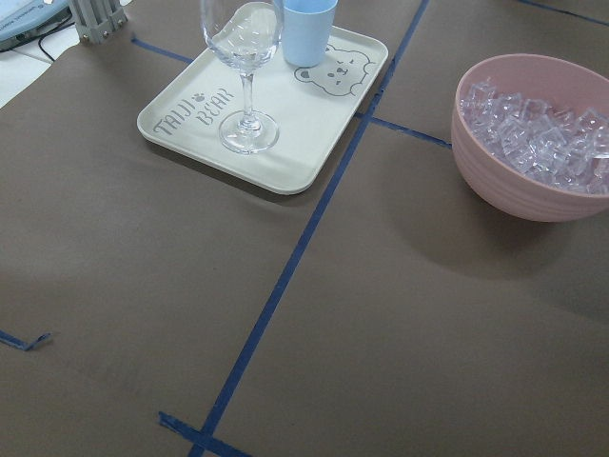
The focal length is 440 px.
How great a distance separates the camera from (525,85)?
50.5 centimetres

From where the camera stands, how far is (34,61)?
0.731 meters

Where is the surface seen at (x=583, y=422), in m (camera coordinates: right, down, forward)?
(0.232, 0.159, 0.365)

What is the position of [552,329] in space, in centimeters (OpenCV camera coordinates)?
(23.0, 9.2, 41.0)

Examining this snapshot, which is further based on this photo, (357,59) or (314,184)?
(357,59)

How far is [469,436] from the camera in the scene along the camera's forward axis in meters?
0.354

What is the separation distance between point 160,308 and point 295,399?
145 mm

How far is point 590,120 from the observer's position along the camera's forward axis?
480 millimetres

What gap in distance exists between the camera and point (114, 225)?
1.461 feet

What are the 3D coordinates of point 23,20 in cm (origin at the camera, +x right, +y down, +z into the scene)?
(-48.3, -36.1, 75.4)

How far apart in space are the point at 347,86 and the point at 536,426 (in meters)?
0.437

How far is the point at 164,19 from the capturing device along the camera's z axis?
0.647 meters

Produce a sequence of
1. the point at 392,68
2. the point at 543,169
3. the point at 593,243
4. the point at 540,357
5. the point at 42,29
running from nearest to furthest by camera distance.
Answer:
the point at 540,357, the point at 543,169, the point at 593,243, the point at 392,68, the point at 42,29

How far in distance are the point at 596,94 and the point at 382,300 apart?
33.6 centimetres

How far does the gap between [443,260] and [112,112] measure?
1.374 ft

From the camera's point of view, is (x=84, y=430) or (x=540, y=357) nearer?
(x=84, y=430)

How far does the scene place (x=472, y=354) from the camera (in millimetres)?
392

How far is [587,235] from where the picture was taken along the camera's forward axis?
1.552 ft

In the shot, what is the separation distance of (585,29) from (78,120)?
30.00 inches

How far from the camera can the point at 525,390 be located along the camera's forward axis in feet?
1.238

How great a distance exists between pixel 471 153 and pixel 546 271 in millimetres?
145

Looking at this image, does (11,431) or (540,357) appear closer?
(11,431)

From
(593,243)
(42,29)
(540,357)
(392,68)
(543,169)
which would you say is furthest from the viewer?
(42,29)
